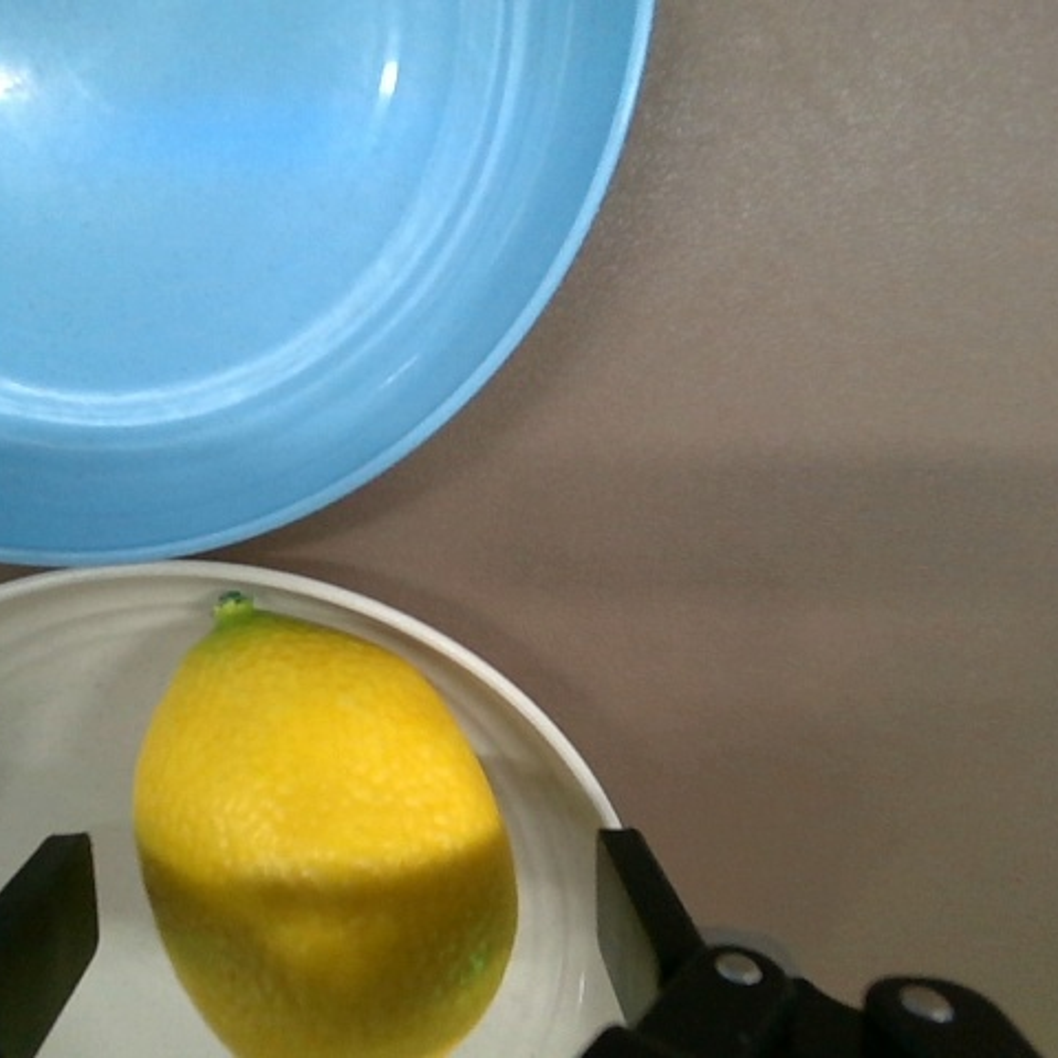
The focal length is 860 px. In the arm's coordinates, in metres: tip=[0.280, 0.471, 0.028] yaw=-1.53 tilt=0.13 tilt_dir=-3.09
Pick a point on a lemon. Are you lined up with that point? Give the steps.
Lemon: pixel (320, 829)
Spot straight below the gripper: (348, 843)
Gap right in the image ≈ -0.003 m
Gap up in the image ≈ 0.019 m
Image right, in the arm's axes = (cos(yaw), sin(yaw)) = (cos(-1.53), sin(-1.53)) = (0.041, -0.999)
Image up, in the arm's axes = (-sin(yaw), cos(yaw)) = (0.999, 0.041)
Move = gap right × image right + gap up × image up = -0.003 × (0.041, -0.999) + 0.019 × (0.999, 0.041) = (0.019, 0.004) m
New position = tip + move = (0.280, 0.471) + (0.019, 0.004) = (0.299, 0.475) m
Length of the move = √(0.019² + 0.004²) = 0.019 m
Lined up (within 0.02 m)? 0.019 < 0.02, so yes
